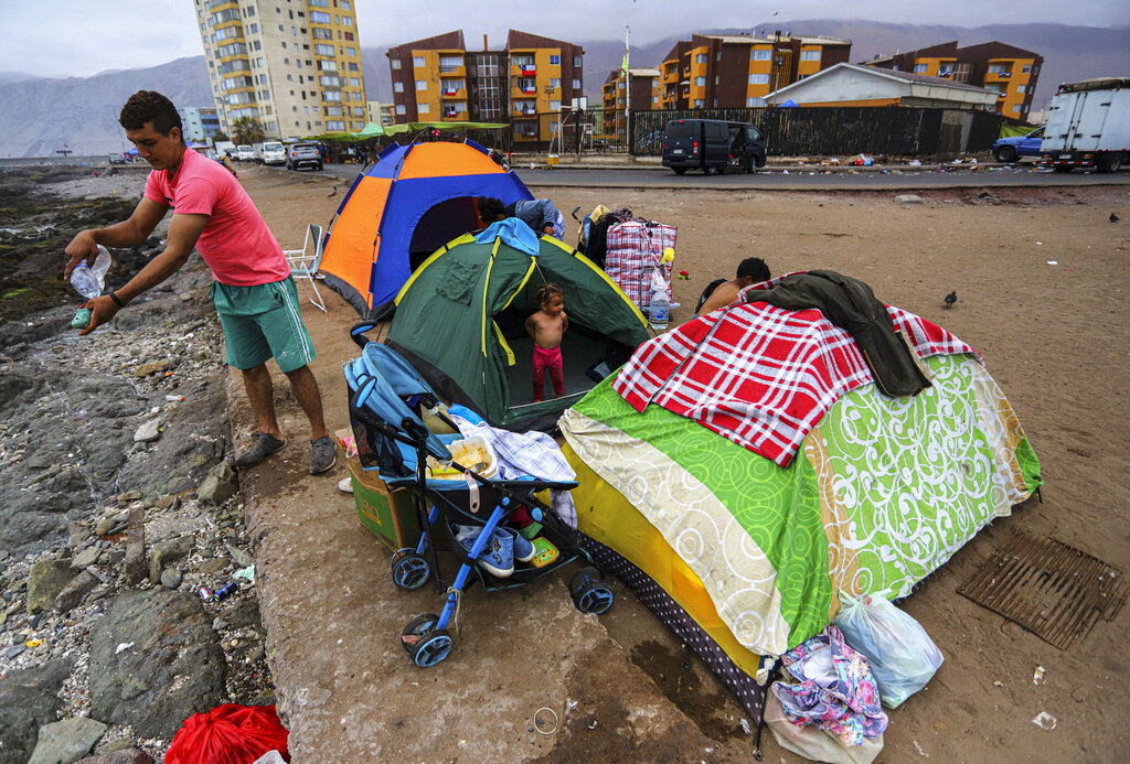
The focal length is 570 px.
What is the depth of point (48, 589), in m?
3.463
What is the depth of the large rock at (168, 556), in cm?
359.2
